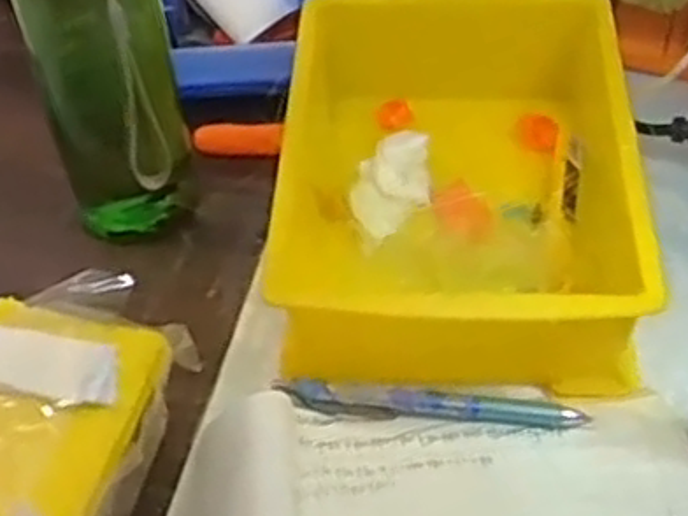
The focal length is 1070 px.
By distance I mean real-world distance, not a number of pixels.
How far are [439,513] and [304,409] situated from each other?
3.12 inches

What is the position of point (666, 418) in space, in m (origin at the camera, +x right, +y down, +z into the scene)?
(0.146, 0.072, 0.490)

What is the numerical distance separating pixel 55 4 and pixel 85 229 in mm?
148

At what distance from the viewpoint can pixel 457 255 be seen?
539mm

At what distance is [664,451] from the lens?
0.479 meters

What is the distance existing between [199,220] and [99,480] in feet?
0.732

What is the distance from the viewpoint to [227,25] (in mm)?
650

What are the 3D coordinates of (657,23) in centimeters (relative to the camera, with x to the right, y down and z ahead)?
(19.4, -14.5, 65.5)

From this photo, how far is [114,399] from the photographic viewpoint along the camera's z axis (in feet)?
1.394

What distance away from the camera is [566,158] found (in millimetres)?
607

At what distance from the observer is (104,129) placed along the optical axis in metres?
0.539

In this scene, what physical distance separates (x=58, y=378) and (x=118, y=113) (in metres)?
0.157

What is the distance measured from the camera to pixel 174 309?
560mm

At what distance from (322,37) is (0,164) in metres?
0.212

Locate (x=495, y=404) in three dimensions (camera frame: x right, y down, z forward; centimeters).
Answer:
(7.1, 6.8, 50.2)

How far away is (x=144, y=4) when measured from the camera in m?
0.505

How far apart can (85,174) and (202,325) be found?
0.104 m

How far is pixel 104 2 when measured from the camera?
492 millimetres
